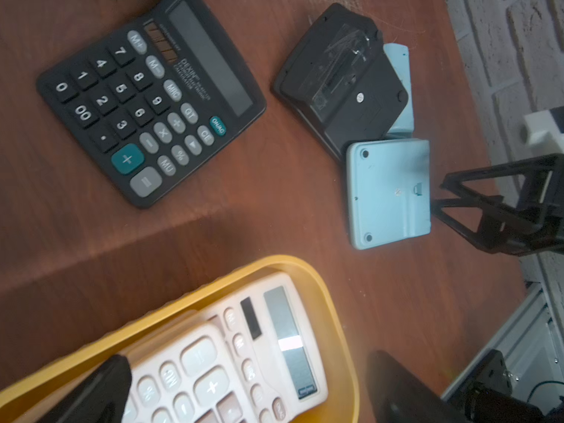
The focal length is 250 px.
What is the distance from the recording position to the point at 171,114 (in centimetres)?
19.9

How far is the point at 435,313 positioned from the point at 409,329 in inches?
2.51

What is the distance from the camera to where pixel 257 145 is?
26.6cm

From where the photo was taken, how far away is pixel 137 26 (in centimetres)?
19.2

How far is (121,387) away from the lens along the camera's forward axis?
8.1cm

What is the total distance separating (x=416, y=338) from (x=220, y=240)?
1.001 feet

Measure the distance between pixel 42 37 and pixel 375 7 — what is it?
1.388 ft

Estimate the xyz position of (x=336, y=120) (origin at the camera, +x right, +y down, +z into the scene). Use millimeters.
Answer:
(58, -93, 290)

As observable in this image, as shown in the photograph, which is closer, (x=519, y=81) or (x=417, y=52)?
(x=417, y=52)

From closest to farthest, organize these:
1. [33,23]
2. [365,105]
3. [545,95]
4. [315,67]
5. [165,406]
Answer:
[165,406], [33,23], [315,67], [365,105], [545,95]

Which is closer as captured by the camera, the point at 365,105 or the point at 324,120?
the point at 324,120

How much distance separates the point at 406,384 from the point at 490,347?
0.512 meters

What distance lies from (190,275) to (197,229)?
0.127 feet

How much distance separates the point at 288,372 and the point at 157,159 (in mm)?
203

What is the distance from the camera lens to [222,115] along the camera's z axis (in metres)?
0.218

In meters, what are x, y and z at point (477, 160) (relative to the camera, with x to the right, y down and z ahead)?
(0.345, -0.085, 0.501)

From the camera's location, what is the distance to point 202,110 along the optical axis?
0.695 ft

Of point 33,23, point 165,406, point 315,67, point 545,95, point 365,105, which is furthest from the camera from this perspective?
point 545,95

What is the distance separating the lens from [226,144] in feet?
0.735

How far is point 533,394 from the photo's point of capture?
50.0 centimetres

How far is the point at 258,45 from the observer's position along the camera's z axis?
0.283 meters

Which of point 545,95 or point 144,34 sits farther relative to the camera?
point 545,95

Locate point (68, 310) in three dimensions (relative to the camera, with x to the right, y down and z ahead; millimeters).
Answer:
(-158, 69, 165)
